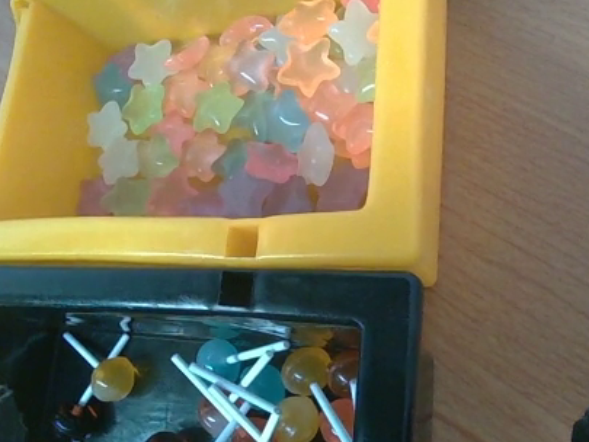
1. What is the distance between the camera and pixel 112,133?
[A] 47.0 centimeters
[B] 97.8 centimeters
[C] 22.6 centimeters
[C] 22.6 centimeters
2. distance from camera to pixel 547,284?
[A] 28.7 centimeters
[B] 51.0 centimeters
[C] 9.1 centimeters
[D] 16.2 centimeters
[D] 16.2 centimeters
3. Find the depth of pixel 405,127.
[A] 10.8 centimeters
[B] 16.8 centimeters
[A] 10.8 centimeters
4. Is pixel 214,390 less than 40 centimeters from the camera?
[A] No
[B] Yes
[B] Yes
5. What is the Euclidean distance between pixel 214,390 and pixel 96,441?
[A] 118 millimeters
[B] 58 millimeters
[B] 58 millimeters
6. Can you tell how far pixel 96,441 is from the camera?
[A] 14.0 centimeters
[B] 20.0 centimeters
[B] 20.0 centimeters
